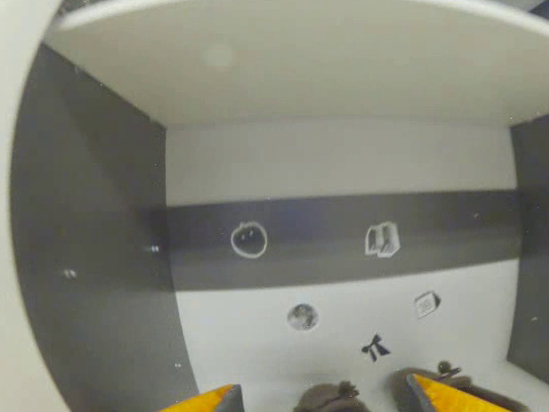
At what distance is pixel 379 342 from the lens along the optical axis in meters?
0.38

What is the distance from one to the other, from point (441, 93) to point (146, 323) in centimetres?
39.8

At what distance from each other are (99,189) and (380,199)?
0.31 m

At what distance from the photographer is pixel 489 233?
371mm

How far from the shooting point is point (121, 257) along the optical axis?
0.857 feet

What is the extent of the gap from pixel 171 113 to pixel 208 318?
0.28m

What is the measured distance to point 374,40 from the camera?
0.20 m

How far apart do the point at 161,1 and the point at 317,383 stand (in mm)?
475

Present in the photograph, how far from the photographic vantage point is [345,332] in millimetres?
374

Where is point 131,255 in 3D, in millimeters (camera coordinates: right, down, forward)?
(-136, 51, 283)

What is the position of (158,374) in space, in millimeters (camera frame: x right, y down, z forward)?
(-127, 193, 279)

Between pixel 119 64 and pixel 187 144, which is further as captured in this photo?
pixel 187 144

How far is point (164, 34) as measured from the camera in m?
0.18

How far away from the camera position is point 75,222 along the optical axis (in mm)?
196

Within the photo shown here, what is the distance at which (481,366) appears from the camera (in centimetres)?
37.0

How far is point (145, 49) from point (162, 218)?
0.748ft

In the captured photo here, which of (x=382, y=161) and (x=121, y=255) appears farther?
(x=382, y=161)

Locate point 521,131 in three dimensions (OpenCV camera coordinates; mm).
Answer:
(348, -131, 355)

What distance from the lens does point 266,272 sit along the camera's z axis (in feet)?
1.23

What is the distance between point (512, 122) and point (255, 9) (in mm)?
399

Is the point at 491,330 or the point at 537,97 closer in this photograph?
the point at 537,97
